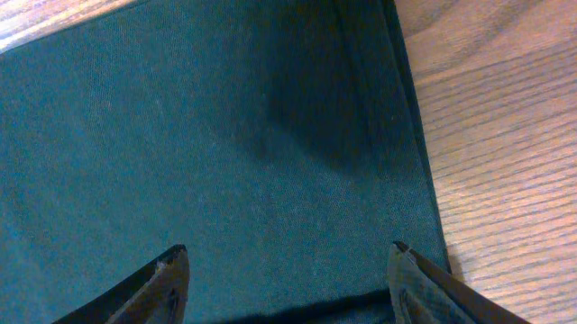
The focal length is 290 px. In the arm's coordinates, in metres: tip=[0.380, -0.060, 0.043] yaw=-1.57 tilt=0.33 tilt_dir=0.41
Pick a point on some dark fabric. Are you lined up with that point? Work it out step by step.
Dark fabric: pixel (211, 124)
Where the gripper would land: (300, 216)
Error right in the picture ~ -0.045 m
Error up in the picture ~ 0.046 m
Picture right, in the arm's axes = (cos(yaw), sin(yaw)) = (cos(-1.57), sin(-1.57)) = (0.001, -1.000)
Picture up, in the arm's axes = (-sin(yaw), cos(yaw)) = (1.000, 0.001)
Move = error right * picture right + error up * picture up = -0.045 * (0.001, -1.000) + 0.046 * (1.000, 0.001) = (0.046, 0.045) m
Target = tip + move = (0.380, -0.060) + (0.046, 0.045) = (0.426, -0.015) m
Length of the move = sqrt(0.046**2 + 0.045**2) = 0.064 m
Lined up (within 0.02 m)? 0.064 >= 0.02, so no
